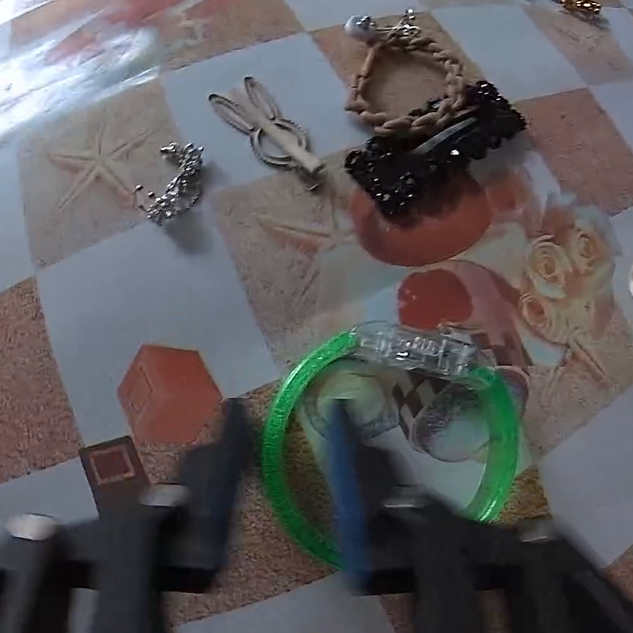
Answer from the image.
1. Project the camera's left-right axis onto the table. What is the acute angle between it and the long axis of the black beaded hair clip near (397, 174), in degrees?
37
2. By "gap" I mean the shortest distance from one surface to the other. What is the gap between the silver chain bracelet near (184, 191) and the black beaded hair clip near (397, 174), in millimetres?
50
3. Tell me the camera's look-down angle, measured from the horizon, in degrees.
77
